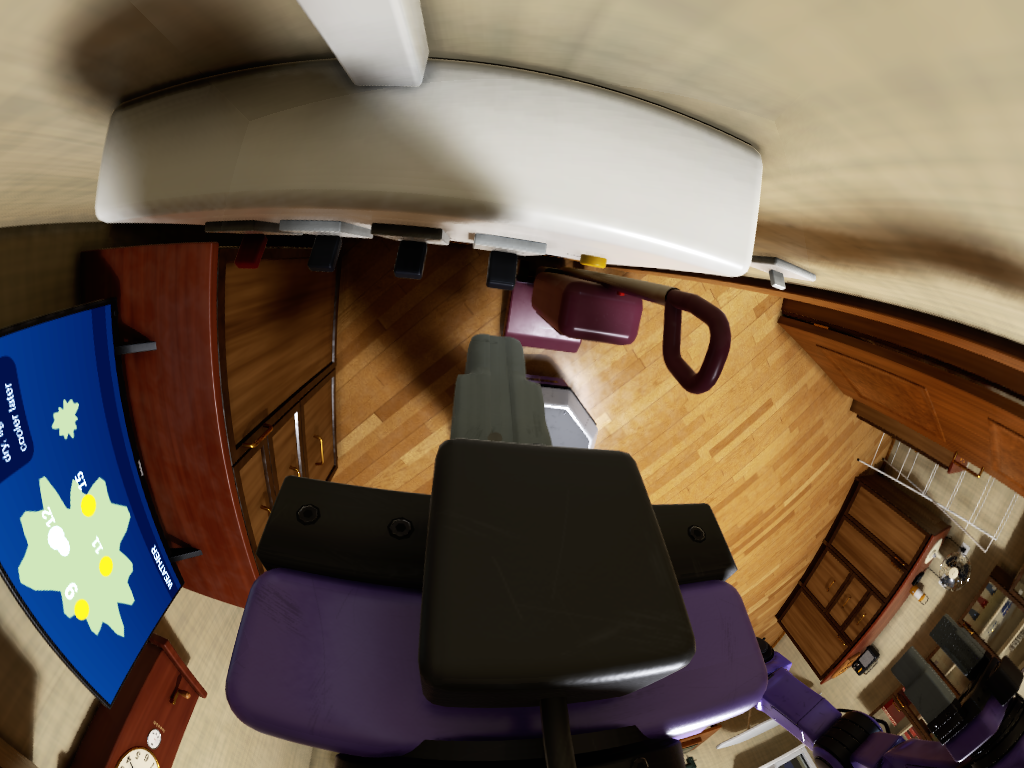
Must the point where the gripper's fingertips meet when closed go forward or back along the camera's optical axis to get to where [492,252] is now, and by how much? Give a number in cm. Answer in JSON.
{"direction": "forward", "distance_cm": 5.2}

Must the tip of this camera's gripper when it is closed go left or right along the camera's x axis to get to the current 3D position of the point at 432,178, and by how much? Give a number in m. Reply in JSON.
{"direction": "left", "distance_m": 0.017}

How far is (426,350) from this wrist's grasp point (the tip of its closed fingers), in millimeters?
1373

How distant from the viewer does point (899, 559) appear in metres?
1.497

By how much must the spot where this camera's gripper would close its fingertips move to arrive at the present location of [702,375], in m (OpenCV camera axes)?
(0.248, -0.003, 0.291)

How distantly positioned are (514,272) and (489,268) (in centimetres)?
1.4

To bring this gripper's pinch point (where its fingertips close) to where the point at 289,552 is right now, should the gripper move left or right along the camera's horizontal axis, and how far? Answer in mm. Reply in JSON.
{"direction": "left", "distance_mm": 30}

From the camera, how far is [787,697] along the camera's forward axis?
35.7 cm

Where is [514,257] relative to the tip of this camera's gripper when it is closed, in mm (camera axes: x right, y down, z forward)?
(10, -64, 54)

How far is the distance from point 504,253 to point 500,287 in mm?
20

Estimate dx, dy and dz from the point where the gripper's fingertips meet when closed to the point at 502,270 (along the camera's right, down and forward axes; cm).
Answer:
(0.3, -5.5, 5.1)

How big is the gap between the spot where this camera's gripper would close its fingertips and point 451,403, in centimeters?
143.0

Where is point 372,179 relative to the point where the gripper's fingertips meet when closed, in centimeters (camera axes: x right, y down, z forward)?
(-3.7, -5.9, -4.9)

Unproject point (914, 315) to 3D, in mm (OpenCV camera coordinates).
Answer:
(488, -83, 284)

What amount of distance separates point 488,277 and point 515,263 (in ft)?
0.059

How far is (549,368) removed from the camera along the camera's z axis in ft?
5.128

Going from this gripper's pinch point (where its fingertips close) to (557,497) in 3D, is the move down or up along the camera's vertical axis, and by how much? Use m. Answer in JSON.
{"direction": "down", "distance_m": 0.023}

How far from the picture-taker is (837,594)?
1.944 meters

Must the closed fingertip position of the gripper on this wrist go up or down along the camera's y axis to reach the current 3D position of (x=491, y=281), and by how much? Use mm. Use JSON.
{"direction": "up", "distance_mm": 48}

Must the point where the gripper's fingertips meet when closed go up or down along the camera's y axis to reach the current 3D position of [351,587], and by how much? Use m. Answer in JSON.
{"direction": "down", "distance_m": 0.041}
